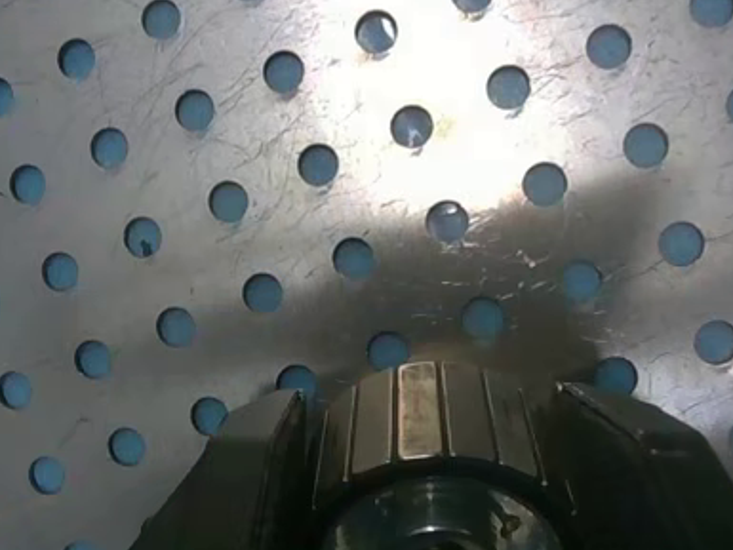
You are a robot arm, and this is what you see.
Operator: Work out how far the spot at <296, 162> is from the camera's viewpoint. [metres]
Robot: 0.12
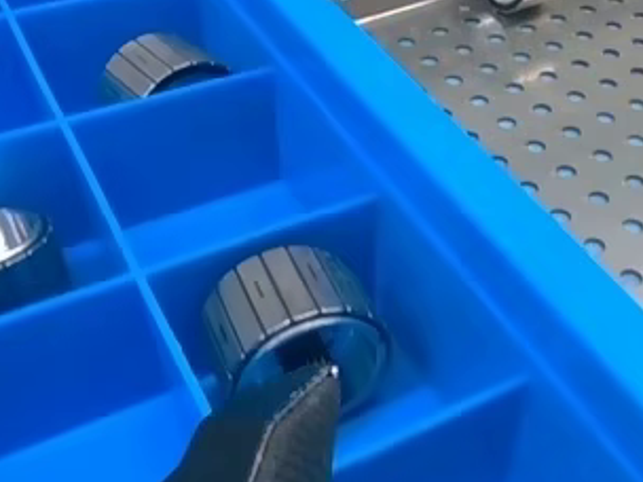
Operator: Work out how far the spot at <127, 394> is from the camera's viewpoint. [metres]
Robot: 0.18
